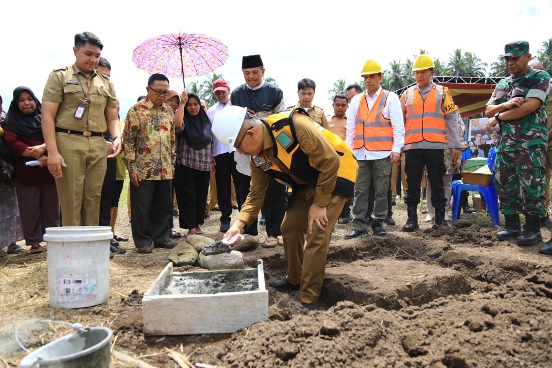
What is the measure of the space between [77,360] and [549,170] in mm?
5864

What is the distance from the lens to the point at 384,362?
2.01 metres

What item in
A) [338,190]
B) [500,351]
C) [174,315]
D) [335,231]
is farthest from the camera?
[335,231]

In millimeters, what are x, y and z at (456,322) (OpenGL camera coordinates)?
(1116, -853, -2400)

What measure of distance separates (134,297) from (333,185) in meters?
1.83

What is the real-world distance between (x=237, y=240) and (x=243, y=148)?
0.70 meters

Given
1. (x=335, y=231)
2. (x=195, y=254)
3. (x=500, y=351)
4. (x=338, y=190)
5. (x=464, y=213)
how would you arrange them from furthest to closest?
(x=464, y=213) → (x=335, y=231) → (x=195, y=254) → (x=338, y=190) → (x=500, y=351)

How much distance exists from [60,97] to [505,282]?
14.4 ft

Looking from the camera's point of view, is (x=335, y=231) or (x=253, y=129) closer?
(x=253, y=129)

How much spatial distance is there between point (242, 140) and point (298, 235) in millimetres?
1027

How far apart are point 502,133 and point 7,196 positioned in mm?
6035

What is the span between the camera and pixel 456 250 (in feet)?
14.2

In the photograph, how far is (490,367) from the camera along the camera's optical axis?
1.94m

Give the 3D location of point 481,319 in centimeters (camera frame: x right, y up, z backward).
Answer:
(125, -82, -236)

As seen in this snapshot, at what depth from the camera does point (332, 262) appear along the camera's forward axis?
14.2 feet

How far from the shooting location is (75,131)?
381 centimetres

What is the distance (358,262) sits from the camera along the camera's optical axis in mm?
4258

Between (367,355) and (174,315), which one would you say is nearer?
(367,355)

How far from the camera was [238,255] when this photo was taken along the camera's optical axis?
4.00 metres

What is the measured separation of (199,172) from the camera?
18.6ft

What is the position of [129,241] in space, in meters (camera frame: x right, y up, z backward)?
(-2.07, -0.82, -5.50)

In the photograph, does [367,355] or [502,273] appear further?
[502,273]

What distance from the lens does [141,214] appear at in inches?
186
